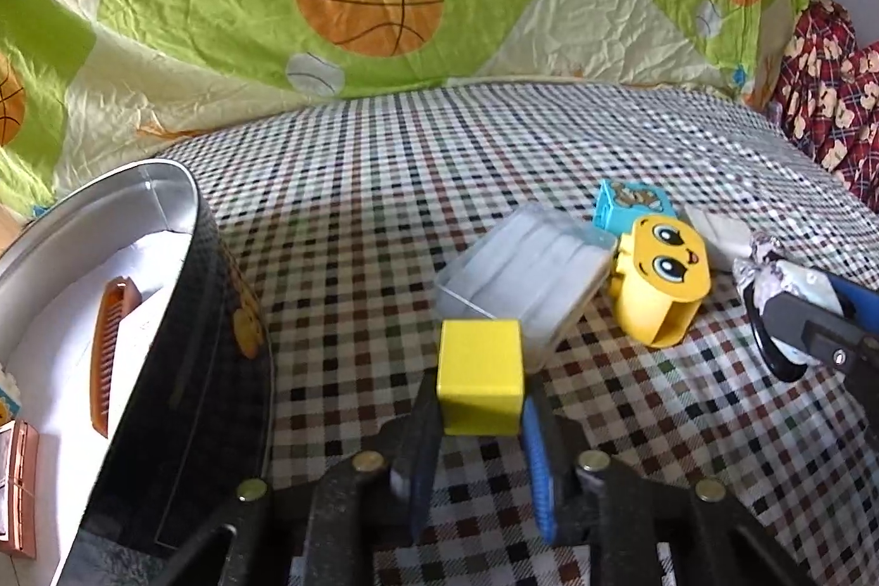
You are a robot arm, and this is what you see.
Measured lengthwise in real life, which is shorter, the yellow smiley block at [658, 287] or the yellow cube at [479, 378]?
(A) the yellow cube (B) the yellow smiley block
Answer: A
For the blue bear block at [624, 201] to end up horizontally centred in the image, which way sideways does it need to move?
(A) left (B) right
Answer: A
in the frame, does the yellow cube at [479, 378] sit left or right of the yellow smiley block at [658, 287]?
(A) left (B) right
Answer: A
